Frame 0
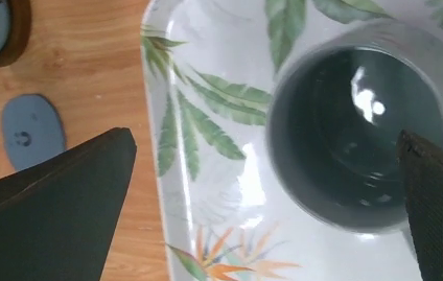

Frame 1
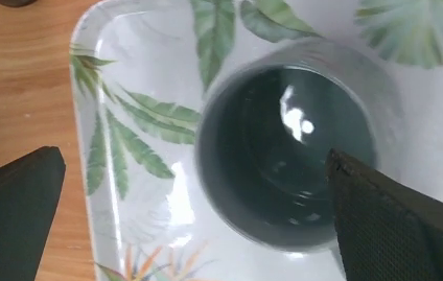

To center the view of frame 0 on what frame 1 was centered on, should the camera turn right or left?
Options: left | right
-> right
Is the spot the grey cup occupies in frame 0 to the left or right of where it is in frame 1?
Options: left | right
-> right
